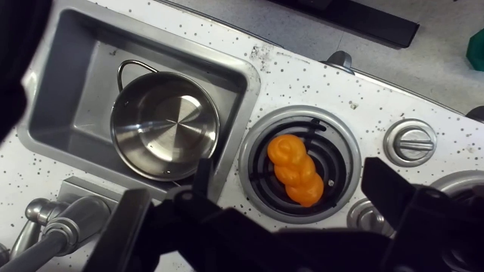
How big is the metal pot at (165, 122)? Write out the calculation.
True size ≈ 12.7 cm
Edge pixels: (156, 180), (172, 72)
Apparent size = √((172 - 156)² + (180 - 72)²) = 109 px
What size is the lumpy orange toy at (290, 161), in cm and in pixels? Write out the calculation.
True size ≈ 7.9 cm
Edge pixels: (277, 136), (313, 204)
Apparent size = √((313 - 277)² + (204 - 136)²) = 77 px
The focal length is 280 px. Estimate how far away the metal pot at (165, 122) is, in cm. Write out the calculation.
Distance = focal length · true size / apparent size = 280 · 12.7 / 109 = 32.6 cm
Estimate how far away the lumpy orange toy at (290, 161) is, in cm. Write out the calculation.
Distance = focal length · true size / apparent size = 280 · 7.9 / 77 = 28.7 cm
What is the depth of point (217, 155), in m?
0.331
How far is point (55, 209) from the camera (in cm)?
29.4
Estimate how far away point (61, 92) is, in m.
0.359
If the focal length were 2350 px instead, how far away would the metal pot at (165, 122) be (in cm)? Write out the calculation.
Distance = focal length · true size / apparent size = 2350 · 12.7 / 109 = 273.8 cm
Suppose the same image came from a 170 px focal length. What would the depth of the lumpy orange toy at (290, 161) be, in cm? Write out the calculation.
Distance = focal length · true size / apparent size = 170 · 7.9 / 77 = 17.4 cm
